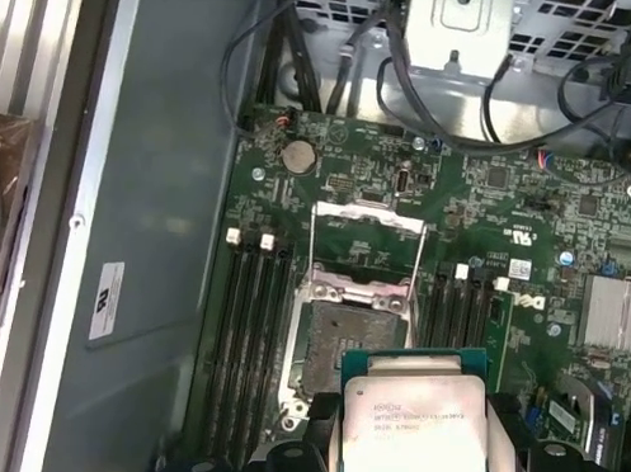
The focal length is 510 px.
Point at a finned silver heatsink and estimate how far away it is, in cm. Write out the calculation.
Location: (621, 319)
Opposite edges: (617, 349), (628, 280)
Apparent span = √((628 − 617)² + (349 − 280)²) = 70 px
True span ≈ 4.1 cm
Distance = focal length × true span / apparent span = 510 × 4.1 / 70 = 29.9 cm
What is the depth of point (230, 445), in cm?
30.0
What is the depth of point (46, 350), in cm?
15.9
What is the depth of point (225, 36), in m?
0.27
